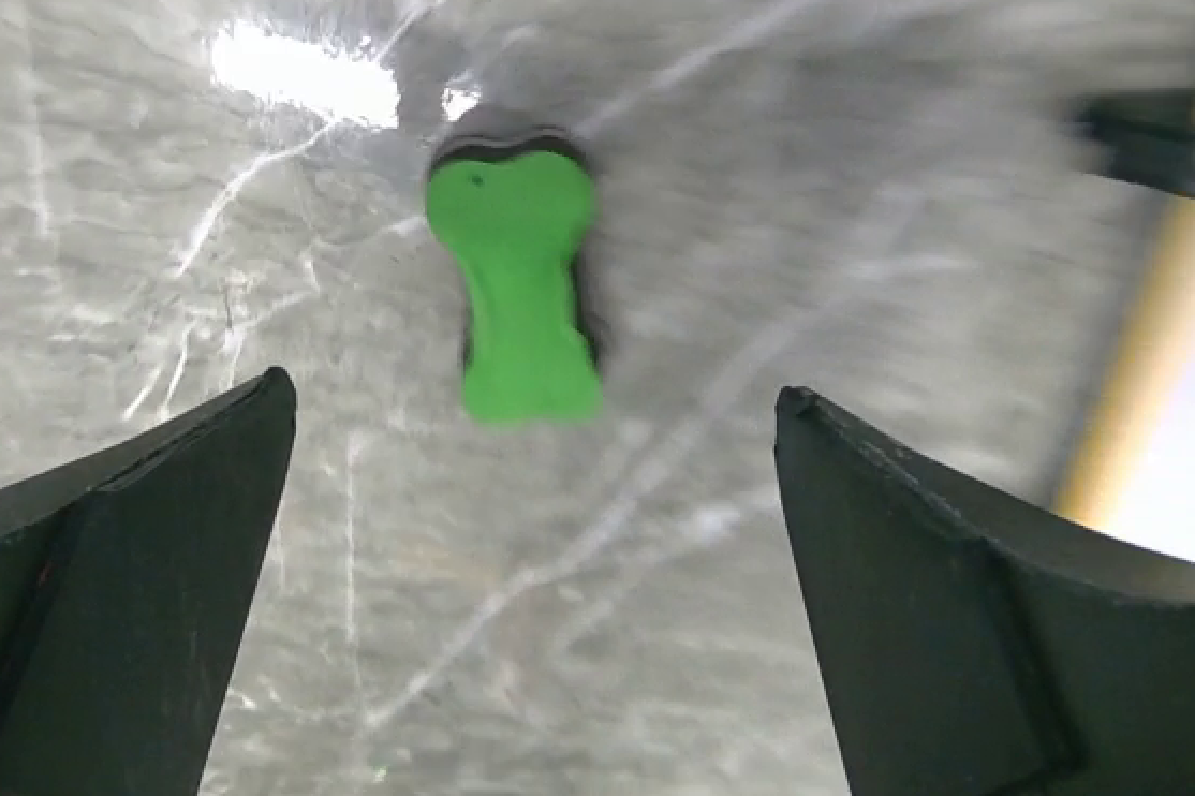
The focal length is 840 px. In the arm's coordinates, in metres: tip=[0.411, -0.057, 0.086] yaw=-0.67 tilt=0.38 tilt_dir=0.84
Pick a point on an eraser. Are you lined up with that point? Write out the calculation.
Eraser: at (511, 286)
Going straight down, the gripper lands at: (536, 272)
Offset right in the picture ≈ -0.006 m
Offset up in the picture ≈ -0.004 m
Picture right, in the arm's axes = (cos(yaw), sin(yaw)) = (cos(-0.67), sin(-0.67)) = (0.784, -0.621)
Picture up, in the arm's axes = (-sin(yaw), cos(yaw)) = (0.621, 0.784)
Move = offset right × picture right + offset up × picture up = -0.006 × (0.784, -0.621) + (-0.004) × (0.621, 0.784) = (-0.007, 0.001) m
Target = tip + move = (0.411, -0.057) + (-0.007, 0.001) = (0.404, -0.056) m
Distance to move = √((-0.007)² + 0.001²) = 0.007 m
Lined up (within 0.02 m)? 0.007 < 0.02, so yes
